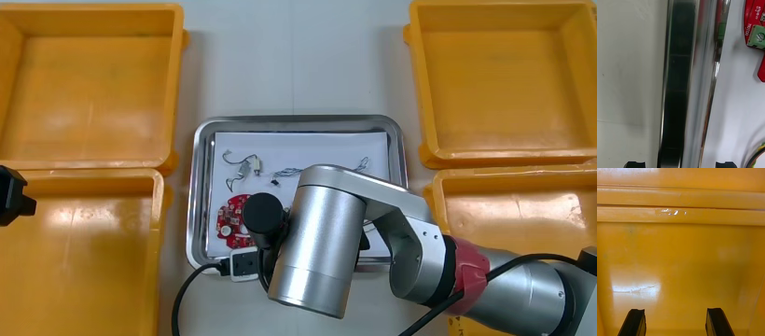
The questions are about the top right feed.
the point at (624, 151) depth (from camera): 13 cm
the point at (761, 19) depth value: 9 cm
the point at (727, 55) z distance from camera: 10 cm
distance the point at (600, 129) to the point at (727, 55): 9 cm
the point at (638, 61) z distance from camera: 10 cm
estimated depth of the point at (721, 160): 12 cm
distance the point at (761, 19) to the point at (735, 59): 2 cm
